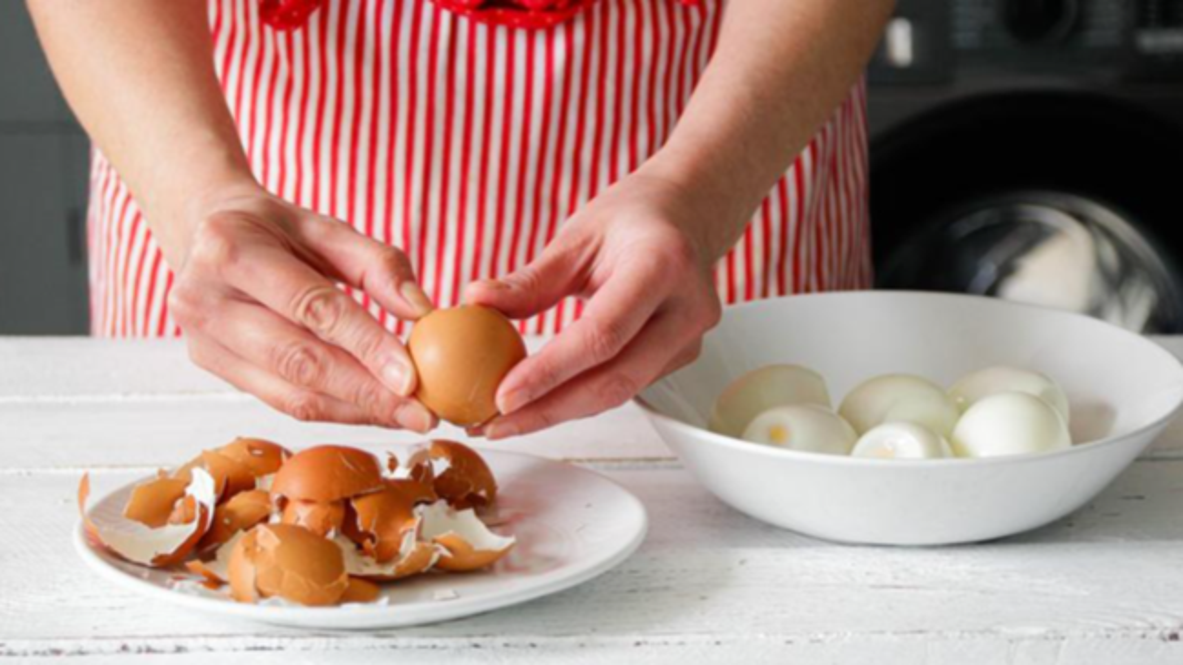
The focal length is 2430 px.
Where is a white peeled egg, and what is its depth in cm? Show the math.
Pixel: (1010, 427)
Edges: (954, 430), (1067, 425)
Size in pixels = sqrt((1067 - 954)^2 + (430 - 425)^2) = 113 px
Real size: about 4.6 cm
Depth = focal length * real size / size in pixels = 2430 * 4.6 / 113 = 98.9 cm
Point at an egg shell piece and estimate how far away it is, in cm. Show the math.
Pixel: (148, 536)
Edges: (90, 534), (212, 518)
Size in pixels = sqrt((212 - 90)^2 + (534 - 518)^2) = 123 px
Real size: about 4.7 cm
Depth = focal length * real size / size in pixels = 2430 * 4.7 / 123 = 92.9 cm
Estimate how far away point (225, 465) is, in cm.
97.8
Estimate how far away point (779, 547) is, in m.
0.995
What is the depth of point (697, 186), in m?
1.081
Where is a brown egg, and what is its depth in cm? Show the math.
Pixel: (463, 361)
Edges: (451, 421), (476, 306)
Size in pixels = sqrt((476 - 451)^2 + (421 - 306)^2) = 118 px
Real size: about 4.8 cm
Depth = focal length * real size / size in pixels = 2430 * 4.8 / 118 = 98.8 cm
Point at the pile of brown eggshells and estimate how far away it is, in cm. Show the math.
Pixel: (308, 520)
Edges: (86, 527), (513, 538)
Size in pixels = sqrt((513 - 86)^2 + (538 - 527)^2) = 427 px
Real size: about 16.4 cm
Depth = focal length * real size / size in pixels = 2430 * 16.4 / 427 = 93.3 cm
